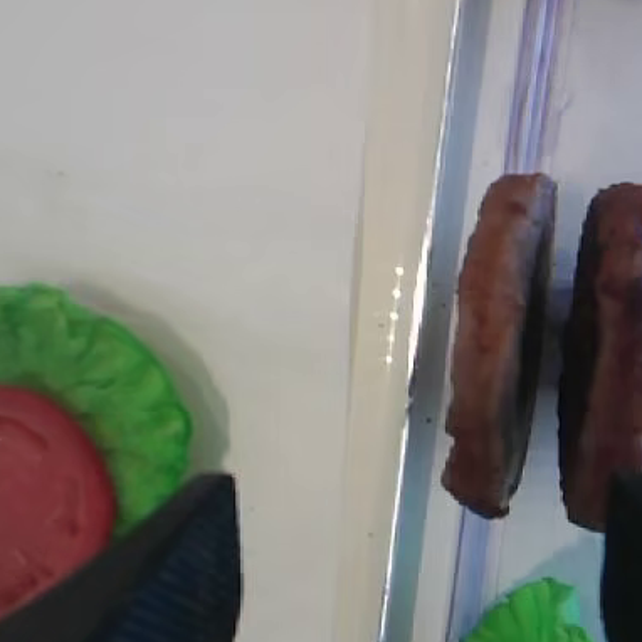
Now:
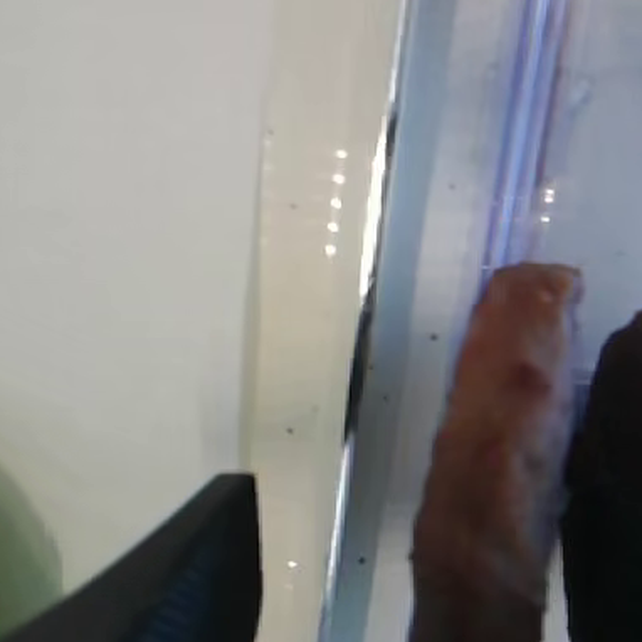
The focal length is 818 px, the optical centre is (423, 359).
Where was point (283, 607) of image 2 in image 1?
[374, 450]
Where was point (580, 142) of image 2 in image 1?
[565, 131]
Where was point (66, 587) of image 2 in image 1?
[231, 435]
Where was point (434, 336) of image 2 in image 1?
hidden
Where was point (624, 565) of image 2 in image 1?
on the gripper
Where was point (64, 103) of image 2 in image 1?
[249, 117]
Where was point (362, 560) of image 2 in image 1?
[427, 417]
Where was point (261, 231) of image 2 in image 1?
[365, 192]
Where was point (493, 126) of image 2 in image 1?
[509, 123]
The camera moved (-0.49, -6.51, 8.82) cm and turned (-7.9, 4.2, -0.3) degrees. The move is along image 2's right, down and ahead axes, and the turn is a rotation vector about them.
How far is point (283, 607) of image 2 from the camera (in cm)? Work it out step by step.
Same point in image 1: (374, 450)
Lens distortion: small
Corrected for the turn = (374, 450) rotated by (7.9, -4.2, 0.3) degrees = (314, 337)
Parallax in y = 337 - 607 = -270 px
Pixels from centre = 337 - 359 = -22 px
Depth = (focal length * move down - pixels from centre * move ahead) / parallax = (818 * (-6.51) - (-22) * 8.82) / (-270) = (-5325.18 - (-194.04)) / (-270) = -5131.14 / (-270) = 19.0 cm
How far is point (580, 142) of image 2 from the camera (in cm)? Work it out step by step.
Same point in image 1: (565, 131)
Lens distortion: small
Corrected for the turn = (565, 131) rotated by (7.9, -4.2, 0.3) degrees = (511, 7)
Parallax in y = 7 - 142 = -135 px
Pixels from centre = 7 - 359 = -352 px
Depth = (focal length * move down - pixels from centre * move ahead) / parallax = (818 * (-6.51) - (-352) * 8.82) / (-135) = (-5325.18 - (-3104.64)) / (-135) = -2220.54 / (-135) = 16.4 cm
